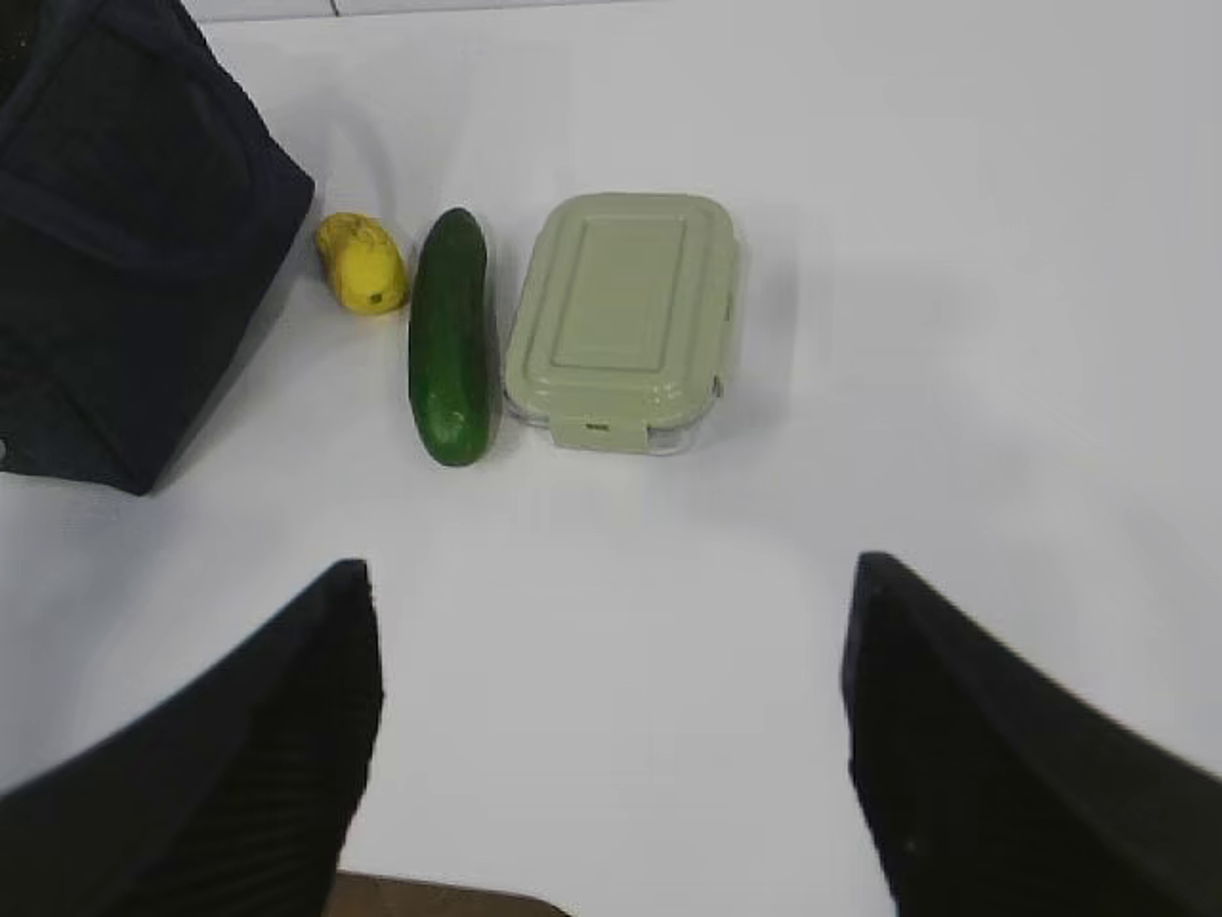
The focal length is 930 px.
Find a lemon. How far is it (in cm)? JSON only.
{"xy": [365, 260], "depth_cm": 51.1}
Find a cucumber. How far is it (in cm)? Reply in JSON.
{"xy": [453, 335], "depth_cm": 47.3}
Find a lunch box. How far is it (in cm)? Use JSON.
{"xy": [625, 316], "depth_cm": 43.9}
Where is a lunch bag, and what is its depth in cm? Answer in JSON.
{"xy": [125, 251], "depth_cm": 42.9}
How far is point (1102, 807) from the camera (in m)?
0.068
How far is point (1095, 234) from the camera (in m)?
0.501
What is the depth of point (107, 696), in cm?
44.0
